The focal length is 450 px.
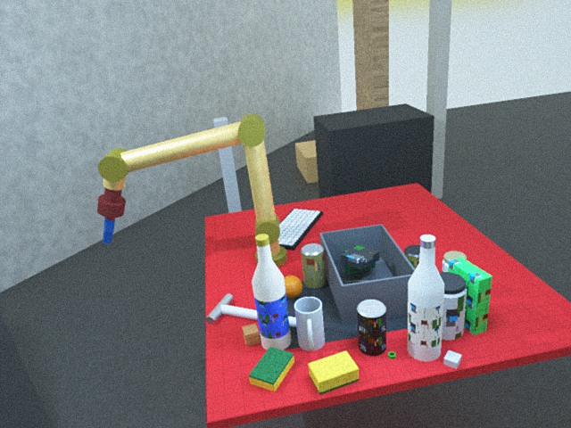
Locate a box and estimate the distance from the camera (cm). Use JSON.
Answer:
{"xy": [474, 294], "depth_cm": 104.9}

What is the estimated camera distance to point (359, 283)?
3.697 feet

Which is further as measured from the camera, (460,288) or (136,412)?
(136,412)

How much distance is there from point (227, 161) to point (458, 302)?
1.543 m

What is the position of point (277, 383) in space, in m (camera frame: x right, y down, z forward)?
(-0.017, 0.379, 0.999)

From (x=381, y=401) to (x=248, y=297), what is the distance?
77.1 cm

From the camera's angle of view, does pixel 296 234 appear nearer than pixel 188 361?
Yes

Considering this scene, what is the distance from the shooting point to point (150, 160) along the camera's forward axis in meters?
1.306

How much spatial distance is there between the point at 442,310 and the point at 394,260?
334 millimetres

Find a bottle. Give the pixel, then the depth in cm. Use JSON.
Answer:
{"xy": [270, 299], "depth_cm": 104.2}

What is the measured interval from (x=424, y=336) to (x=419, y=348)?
3.7 centimetres

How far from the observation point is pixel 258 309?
1072mm

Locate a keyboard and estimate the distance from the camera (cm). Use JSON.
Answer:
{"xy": [297, 226], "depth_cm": 168.7}

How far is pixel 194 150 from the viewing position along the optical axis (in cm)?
130.4

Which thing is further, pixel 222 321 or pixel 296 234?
pixel 296 234

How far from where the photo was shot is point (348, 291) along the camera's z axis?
3.713ft

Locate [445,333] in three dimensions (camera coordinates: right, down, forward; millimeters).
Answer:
(382, 286, 1069)

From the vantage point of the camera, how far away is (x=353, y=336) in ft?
3.701

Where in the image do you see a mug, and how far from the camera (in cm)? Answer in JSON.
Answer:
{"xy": [310, 324], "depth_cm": 103.9}

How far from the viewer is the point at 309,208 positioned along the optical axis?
6.122 feet

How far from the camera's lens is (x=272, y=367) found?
1.022 meters
